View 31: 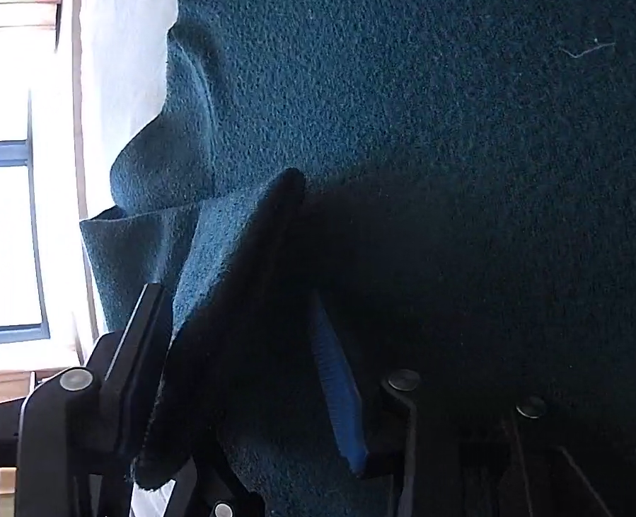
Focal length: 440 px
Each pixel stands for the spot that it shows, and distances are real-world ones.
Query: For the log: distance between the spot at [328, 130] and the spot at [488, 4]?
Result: approx. 6.5 centimeters
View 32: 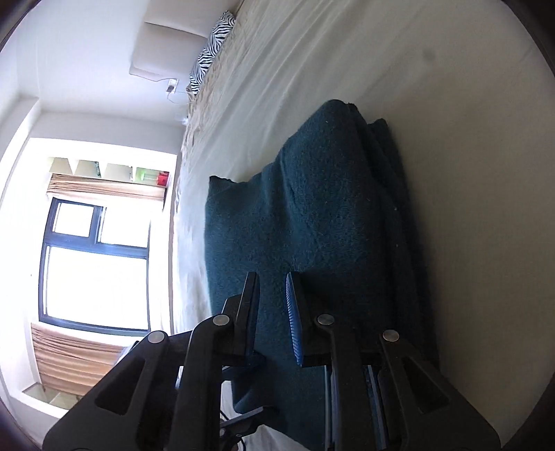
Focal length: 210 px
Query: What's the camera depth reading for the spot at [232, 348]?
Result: approx. 7.2 centimeters
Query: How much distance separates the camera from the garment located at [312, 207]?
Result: approx. 14.7 centimeters
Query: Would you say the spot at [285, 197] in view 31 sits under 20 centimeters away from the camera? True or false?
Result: true
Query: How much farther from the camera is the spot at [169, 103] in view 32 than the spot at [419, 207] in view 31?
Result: 166.7 centimeters
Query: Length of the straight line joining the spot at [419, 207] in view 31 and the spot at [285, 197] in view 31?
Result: approx. 3.9 centimeters
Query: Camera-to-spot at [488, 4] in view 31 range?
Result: approx. 7.8 centimeters
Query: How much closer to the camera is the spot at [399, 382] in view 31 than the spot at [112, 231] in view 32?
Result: 226.9 centimeters
